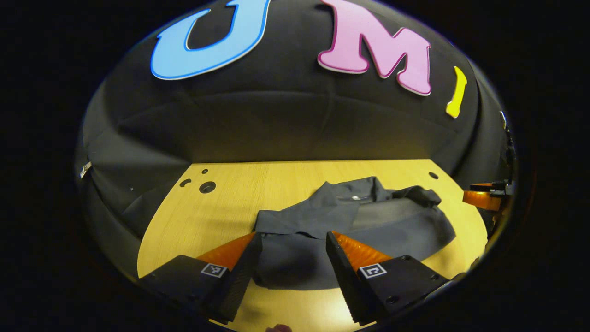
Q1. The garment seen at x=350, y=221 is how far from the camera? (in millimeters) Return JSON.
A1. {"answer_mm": 260}

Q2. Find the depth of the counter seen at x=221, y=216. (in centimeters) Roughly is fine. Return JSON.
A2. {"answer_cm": 29}

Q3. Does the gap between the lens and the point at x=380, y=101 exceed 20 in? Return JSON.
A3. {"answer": false}

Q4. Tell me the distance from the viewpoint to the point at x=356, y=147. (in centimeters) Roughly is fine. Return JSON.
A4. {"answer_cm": 43}

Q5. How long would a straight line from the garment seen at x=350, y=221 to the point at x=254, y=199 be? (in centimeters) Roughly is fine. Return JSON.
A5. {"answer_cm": 23}

